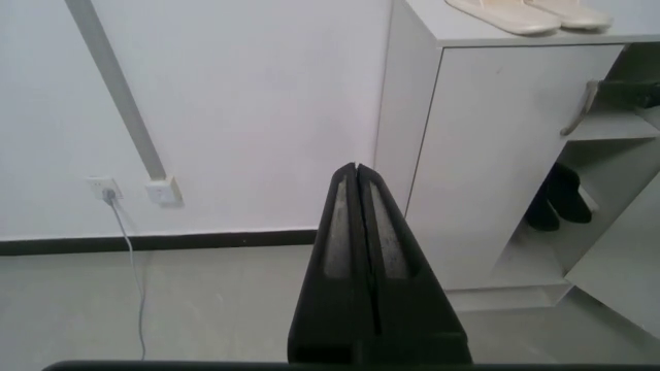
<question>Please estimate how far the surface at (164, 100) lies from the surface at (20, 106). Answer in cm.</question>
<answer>26.8 centimeters</answer>
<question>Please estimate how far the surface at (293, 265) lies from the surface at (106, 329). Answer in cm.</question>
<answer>46.4 centimeters</answer>
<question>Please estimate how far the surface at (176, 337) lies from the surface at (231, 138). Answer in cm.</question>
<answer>48.2 centimeters</answer>
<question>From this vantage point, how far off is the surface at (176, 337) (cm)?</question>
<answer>77.7 centimeters</answer>
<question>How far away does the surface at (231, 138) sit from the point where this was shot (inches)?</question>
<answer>27.8 inches</answer>
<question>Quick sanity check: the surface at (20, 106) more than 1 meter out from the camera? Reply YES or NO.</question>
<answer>NO</answer>
